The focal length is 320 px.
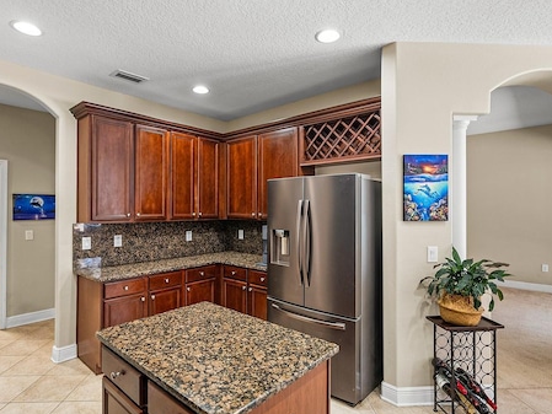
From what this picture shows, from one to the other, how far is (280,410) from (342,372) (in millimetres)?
1621

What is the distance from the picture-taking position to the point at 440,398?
2.51 m

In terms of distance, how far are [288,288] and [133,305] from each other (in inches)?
60.0

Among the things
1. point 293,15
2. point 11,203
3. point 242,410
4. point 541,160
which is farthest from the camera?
point 541,160

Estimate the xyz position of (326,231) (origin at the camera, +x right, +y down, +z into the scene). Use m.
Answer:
(0.41, 0.21, 2.67)

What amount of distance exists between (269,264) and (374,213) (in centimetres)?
106

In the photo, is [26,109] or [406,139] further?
[26,109]

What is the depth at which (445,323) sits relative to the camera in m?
2.37

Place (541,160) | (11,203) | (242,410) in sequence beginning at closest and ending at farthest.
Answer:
(242,410) < (11,203) < (541,160)

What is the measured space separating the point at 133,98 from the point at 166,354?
11.2 ft

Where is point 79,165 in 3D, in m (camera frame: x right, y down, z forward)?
(-2.02, -0.42, 3.30)

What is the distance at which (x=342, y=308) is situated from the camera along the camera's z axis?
256 centimetres

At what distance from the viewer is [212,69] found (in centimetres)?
316

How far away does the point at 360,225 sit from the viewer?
2.55 metres

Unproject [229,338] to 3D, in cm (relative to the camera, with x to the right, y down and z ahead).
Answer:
(-22, 62, 147)

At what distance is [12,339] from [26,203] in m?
1.77

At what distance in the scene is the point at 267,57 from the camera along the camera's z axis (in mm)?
2940

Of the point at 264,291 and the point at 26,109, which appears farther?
the point at 26,109

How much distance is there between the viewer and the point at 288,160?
3.71 meters

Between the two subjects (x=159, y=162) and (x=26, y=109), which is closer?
(x=159, y=162)

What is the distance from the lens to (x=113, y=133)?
3.33 metres

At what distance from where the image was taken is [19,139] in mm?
4285

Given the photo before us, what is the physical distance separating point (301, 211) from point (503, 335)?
10.8 feet
